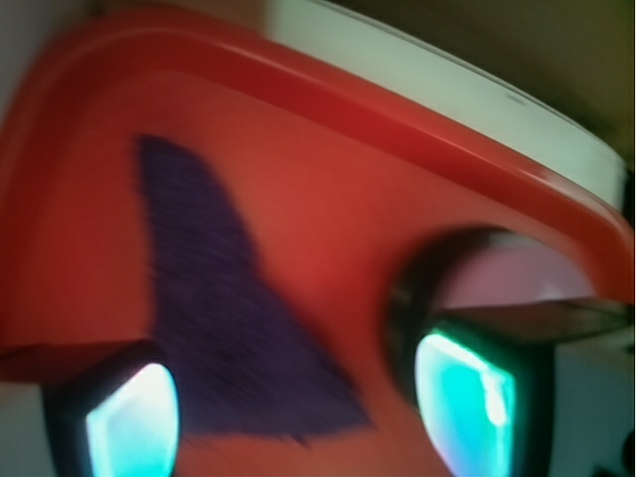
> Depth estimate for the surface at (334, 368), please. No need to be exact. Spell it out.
One hundred thirty-one millimetres.
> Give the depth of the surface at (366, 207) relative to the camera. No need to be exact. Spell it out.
One hundred thirty-six millimetres.
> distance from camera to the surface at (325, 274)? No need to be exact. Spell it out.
One hundred thirty-two millimetres.
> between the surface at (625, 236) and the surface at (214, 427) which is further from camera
The surface at (625, 236).
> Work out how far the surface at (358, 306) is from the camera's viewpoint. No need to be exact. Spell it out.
One hundred thirty-four millimetres.
